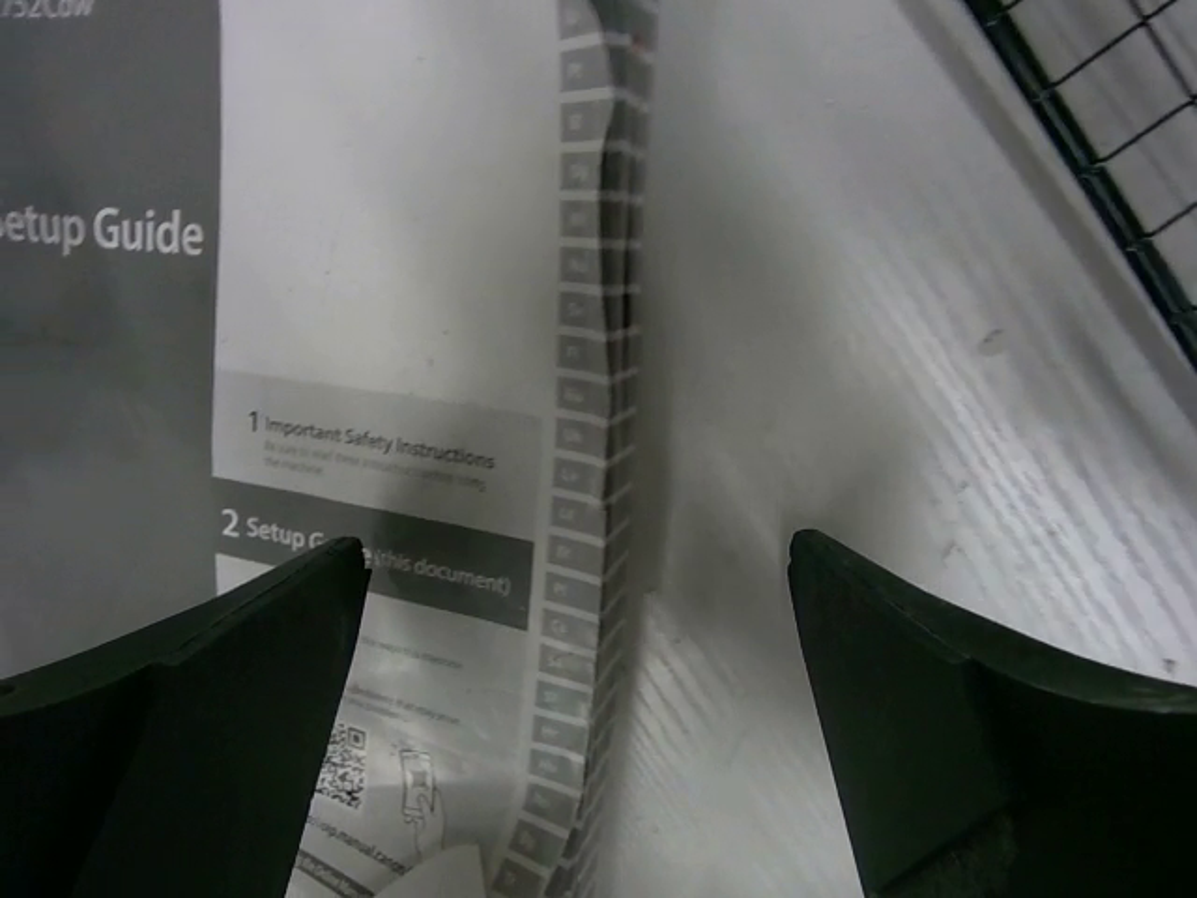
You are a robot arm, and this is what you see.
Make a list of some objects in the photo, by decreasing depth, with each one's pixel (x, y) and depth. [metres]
1. setup guide booklet: [111, 109]; 0.170 m
2. setup guide booklet: [427, 339]; 0.148 m
3. black wire basket: [1111, 85]; 0.126 m

